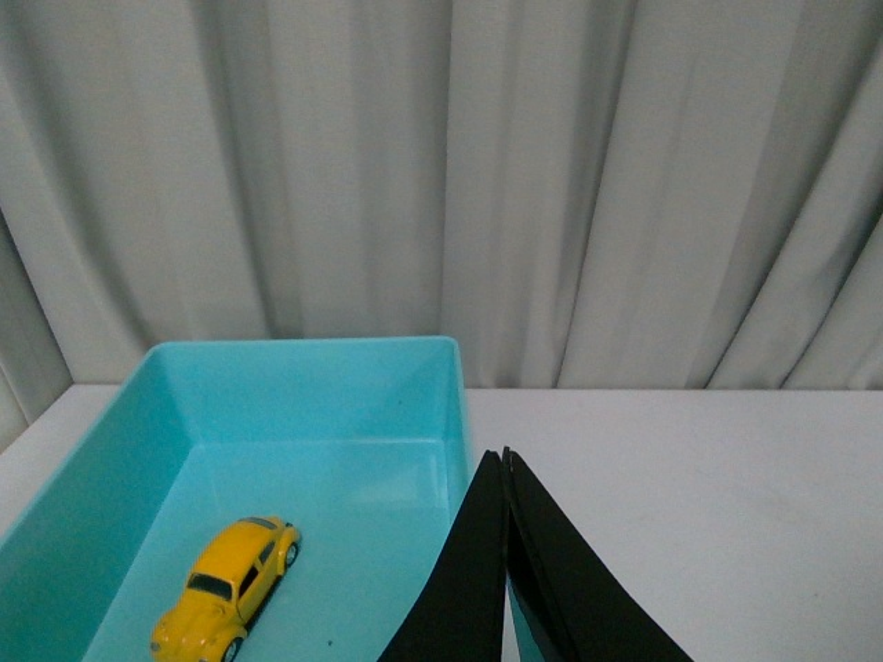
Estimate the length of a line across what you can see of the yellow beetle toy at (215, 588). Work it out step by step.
Real span ≈ 4.7 cm
Endpoints: (189, 572), (257, 613)
Span in the image = √((257 - 189)² + (613 - 572)²) = 79 px
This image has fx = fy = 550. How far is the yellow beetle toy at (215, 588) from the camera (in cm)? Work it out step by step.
Depth = focal length × real span / span in the image = 550 × 4.7 / 79 = 32.7 cm
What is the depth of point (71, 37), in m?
0.39
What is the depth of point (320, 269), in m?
0.47
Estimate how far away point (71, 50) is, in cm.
39.2
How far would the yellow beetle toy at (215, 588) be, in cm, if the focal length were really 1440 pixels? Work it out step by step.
Depth = focal length × real span / span in the image = 1440 × 4.7 / 79 = 85.7 cm
